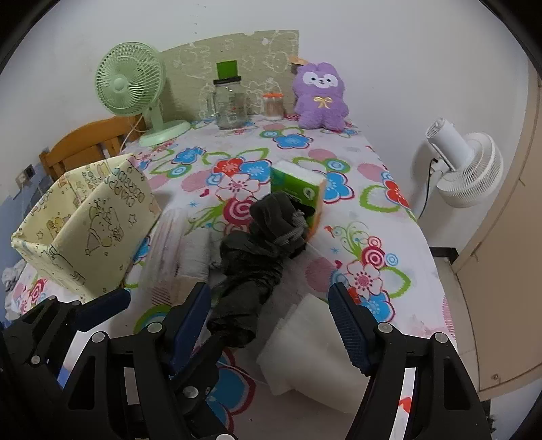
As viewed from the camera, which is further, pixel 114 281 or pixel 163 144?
pixel 163 144

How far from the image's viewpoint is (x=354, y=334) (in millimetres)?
70

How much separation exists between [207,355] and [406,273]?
0.195 m

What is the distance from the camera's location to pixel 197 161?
36.4 cm

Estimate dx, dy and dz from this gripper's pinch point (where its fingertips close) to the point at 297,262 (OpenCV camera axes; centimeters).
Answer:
(2.7, -0.7, 7.0)

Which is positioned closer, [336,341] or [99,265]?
[336,341]

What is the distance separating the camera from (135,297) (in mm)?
176

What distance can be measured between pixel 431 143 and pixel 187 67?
2.538 ft

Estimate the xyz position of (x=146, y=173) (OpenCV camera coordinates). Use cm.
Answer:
(-25.0, -11.8, 35.9)

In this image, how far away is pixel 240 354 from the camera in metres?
0.140

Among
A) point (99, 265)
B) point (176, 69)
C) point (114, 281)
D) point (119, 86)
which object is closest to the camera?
point (99, 265)

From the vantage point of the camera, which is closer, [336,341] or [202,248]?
[336,341]

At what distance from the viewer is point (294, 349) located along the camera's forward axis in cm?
11.8

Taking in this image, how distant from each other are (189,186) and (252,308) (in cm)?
23.8

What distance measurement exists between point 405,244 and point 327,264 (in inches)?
4.05

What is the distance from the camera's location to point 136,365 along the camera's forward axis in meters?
0.050

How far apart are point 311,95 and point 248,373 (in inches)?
21.00

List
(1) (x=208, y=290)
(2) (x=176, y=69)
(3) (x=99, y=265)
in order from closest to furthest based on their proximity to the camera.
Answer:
(1) (x=208, y=290) → (3) (x=99, y=265) → (2) (x=176, y=69)

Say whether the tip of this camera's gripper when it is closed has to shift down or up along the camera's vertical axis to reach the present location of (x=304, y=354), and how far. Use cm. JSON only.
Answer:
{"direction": "down", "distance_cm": 4.2}

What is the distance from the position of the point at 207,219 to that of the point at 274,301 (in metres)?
0.134

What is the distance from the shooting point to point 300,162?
33.6 centimetres

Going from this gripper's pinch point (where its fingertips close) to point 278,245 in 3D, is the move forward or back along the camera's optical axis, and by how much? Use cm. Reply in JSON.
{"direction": "forward", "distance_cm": 4.5}

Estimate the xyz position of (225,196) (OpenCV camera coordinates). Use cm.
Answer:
(-6.0, -4.9, 28.0)

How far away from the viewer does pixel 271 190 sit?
20.2 centimetres

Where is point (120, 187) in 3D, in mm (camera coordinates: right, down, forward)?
(-158, -47, 177)

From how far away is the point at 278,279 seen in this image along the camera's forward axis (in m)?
0.166

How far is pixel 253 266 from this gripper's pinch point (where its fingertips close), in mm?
37
